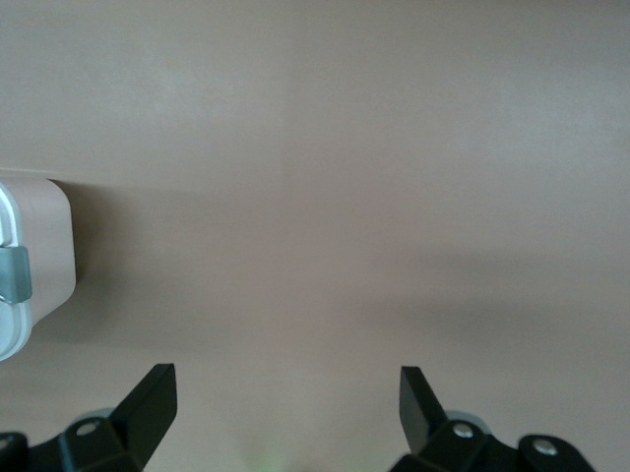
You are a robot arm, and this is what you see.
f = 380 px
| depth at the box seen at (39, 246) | 469mm. |
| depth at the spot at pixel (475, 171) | 544mm. |
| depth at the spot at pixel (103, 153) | 545mm. |
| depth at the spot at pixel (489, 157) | 539mm. |
